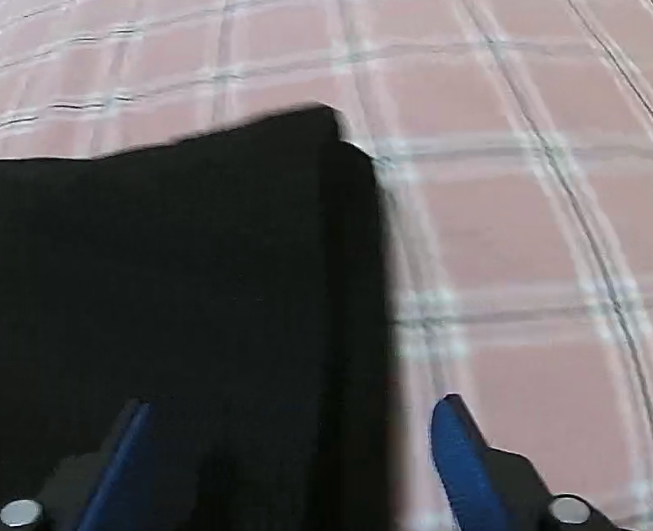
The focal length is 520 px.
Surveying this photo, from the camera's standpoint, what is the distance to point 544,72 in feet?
0.90

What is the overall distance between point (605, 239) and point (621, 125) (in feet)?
0.27

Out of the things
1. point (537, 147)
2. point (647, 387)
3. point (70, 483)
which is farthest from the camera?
point (537, 147)

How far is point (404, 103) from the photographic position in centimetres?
26.6

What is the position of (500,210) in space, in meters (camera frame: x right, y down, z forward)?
(0.079, -0.025, 0.225)

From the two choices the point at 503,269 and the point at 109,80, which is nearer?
the point at 503,269

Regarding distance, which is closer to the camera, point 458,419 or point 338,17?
point 458,419

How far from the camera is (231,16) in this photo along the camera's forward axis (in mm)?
322

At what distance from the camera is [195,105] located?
0.28 meters

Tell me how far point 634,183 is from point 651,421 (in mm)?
118

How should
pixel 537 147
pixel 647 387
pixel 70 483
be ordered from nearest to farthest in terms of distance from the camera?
pixel 70 483
pixel 647 387
pixel 537 147

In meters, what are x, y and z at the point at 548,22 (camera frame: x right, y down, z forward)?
(0.153, -0.163, 0.303)

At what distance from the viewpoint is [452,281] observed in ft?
0.69

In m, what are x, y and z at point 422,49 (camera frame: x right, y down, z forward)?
(0.059, -0.129, 0.292)

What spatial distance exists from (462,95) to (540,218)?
0.09 meters

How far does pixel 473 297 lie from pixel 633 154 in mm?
127

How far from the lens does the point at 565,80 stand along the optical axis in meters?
0.27

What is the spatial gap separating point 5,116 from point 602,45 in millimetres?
394

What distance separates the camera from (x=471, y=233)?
220mm

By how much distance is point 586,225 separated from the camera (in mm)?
217

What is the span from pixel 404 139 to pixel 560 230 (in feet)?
0.29

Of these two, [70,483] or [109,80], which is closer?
[70,483]

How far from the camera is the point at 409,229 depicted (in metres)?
0.22
